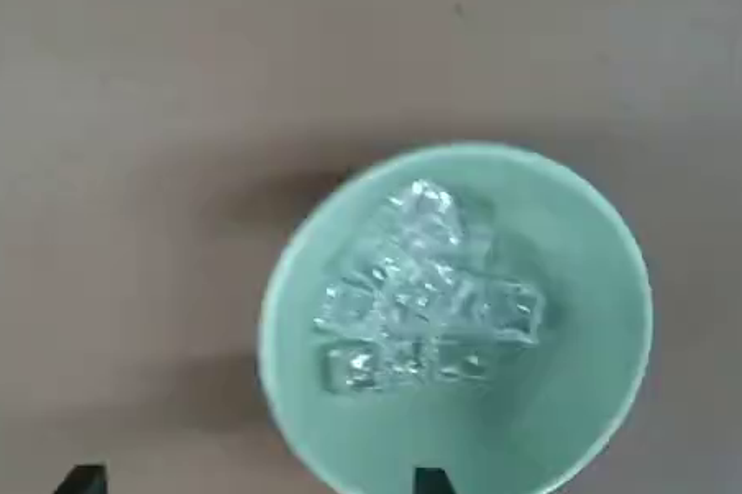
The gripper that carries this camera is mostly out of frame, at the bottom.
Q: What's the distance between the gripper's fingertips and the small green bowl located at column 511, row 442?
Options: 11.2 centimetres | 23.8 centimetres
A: 11.2 centimetres
